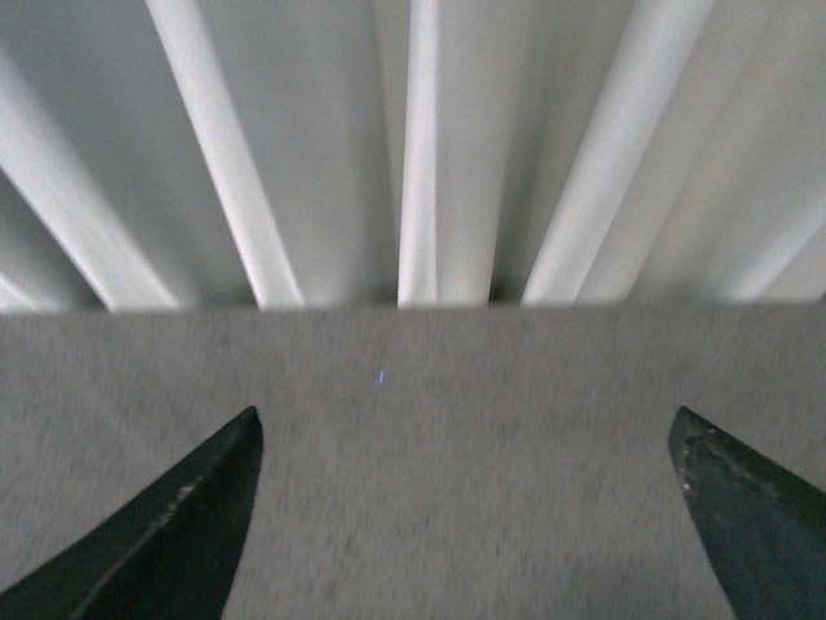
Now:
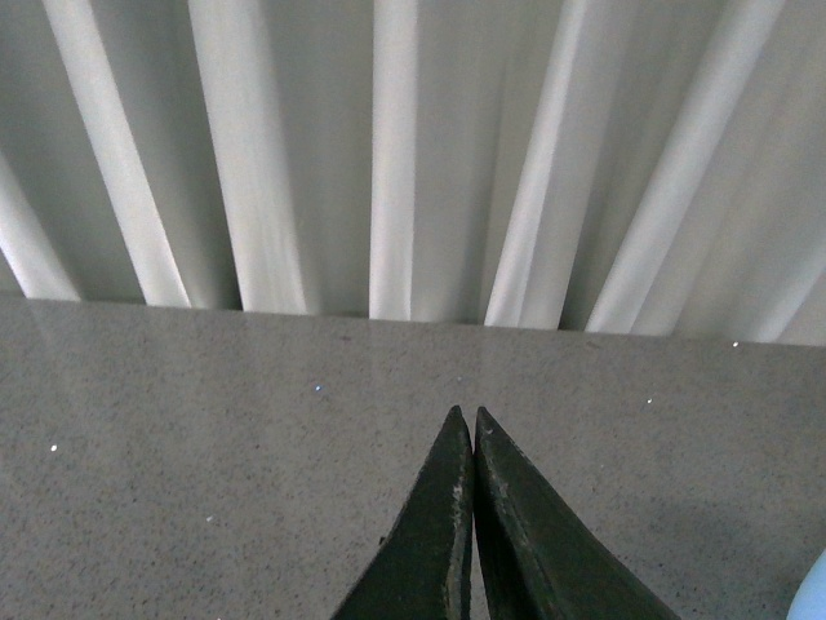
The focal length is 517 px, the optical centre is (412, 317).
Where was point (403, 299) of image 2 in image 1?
[287, 284]
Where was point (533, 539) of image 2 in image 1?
on the gripper
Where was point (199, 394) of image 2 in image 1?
[43, 443]
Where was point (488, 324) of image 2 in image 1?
[401, 304]
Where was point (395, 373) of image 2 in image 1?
[279, 390]
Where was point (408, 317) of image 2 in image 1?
[301, 303]
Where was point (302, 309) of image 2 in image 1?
[174, 304]
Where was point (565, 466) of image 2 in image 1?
[468, 518]
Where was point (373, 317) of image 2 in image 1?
[261, 306]
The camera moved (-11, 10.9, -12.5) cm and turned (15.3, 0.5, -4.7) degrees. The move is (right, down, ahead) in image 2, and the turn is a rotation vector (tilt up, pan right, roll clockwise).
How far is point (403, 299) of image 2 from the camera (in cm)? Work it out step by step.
In image 1: (287, 284)
Lens distortion: small
With the camera's turn undone = (287, 284) rotated by (-15.3, -0.5, 4.7) degrees = (278, 413)
Parallax in x = 278 - 403 = -125 px
Pixels from centre = 278 - 412 = -134 px
Depth = (focal length × move right - pixels from centre × move ahead) / parallax = (517 × (-11) - (-134) × (-12.5)) / (-125) = (-5687 - 1675) / (-125) = -7362 / (-125) = 58.9 cm
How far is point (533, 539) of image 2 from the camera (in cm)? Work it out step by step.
In image 1: it moves with the camera, so can't triangulate
Depth ≈ 6.5 cm
